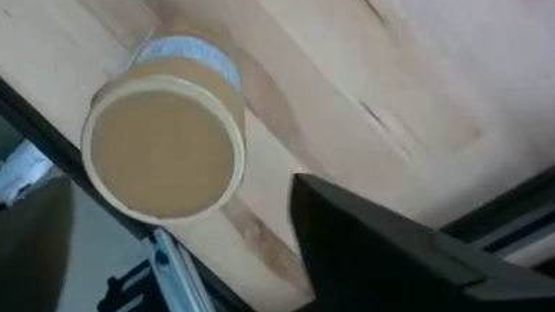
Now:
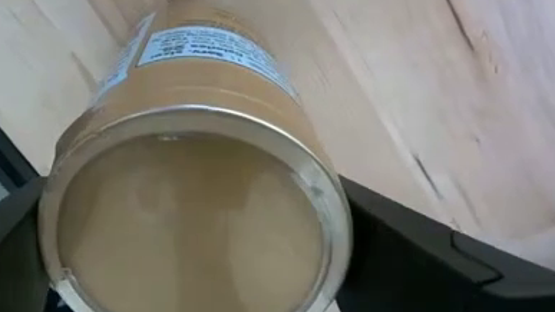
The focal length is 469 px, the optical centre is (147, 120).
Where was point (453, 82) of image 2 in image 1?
[376, 45]
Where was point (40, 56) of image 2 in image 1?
[81, 75]
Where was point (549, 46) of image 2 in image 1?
[436, 9]
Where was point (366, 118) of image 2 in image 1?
[320, 81]
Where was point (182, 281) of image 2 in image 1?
[184, 180]
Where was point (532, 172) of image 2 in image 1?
[450, 101]
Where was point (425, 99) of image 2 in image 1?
[358, 61]
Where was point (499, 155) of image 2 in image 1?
[423, 92]
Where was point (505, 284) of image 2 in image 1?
on the gripper
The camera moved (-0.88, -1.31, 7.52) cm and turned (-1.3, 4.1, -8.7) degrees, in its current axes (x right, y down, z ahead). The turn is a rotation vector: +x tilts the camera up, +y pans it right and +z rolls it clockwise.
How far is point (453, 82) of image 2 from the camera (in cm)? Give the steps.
Match in image 1: (376, 45)
Lens distortion: small
With the camera's turn undone = (376, 45) rotated by (1.3, -4.1, 8.7) degrees = (346, 69)
Shift in x = 346 - 453 = -107 px
Pixels from centre = 346 - 147 = 199 px
Depth = (focal length · move right - pixels from centre · move ahead) / shift = (469 · (-0.88) - 199 · 7.52) / (-107) = (-412.72 - 1496.48) / (-107) = -1909.2 / (-107) = 17.8 cm
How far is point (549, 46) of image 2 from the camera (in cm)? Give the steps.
Match in image 1: (436, 9)
Lens distortion: too large to triangulate
Depth ≈ 16.3 cm
